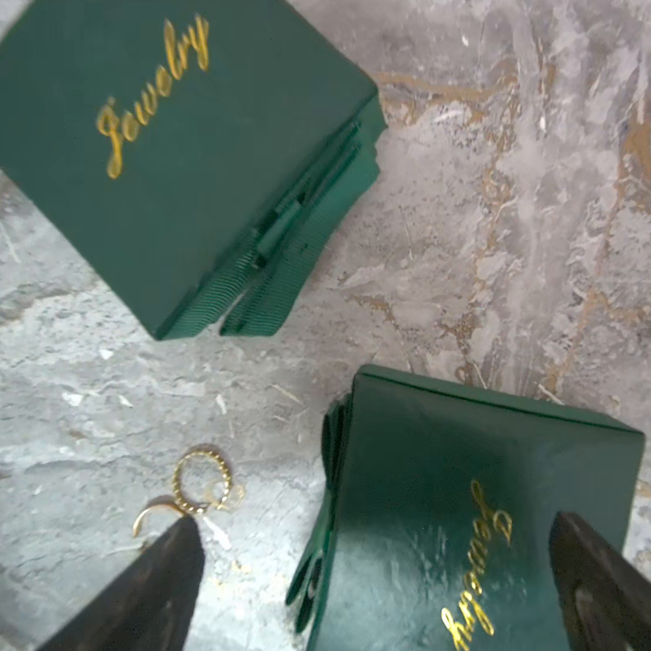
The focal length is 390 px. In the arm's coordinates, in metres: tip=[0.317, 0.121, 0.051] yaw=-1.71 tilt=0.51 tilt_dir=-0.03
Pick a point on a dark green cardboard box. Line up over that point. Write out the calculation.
Dark green cardboard box: pixel (163, 103)
Spot straight below the gripper: (389, 500)
Offset right in the picture ≈ -0.061 m
Offset up in the picture ≈ 0.105 m
Picture right, in the arm's axes = (cos(yaw), sin(yaw)) = (cos(-1.71), sin(-1.71)) = (-0.139, -0.990)
Picture up, in the arm's axes = (-sin(yaw), cos(yaw)) = (0.990, -0.139)
Move = offset right × picture right + offset up × picture up = -0.061 × (-0.139, -0.990) + 0.105 × (0.990, -0.139) = (0.112, 0.046) m
Goal = tip + move = (0.317, 0.121) + (0.112, 0.046) = (0.429, 0.167) m
Distance to move = √(0.112² + 0.046²) = 0.121 m
Lined up before moving (within 0.02 m)? 0.121 ≥ 0.02, so no
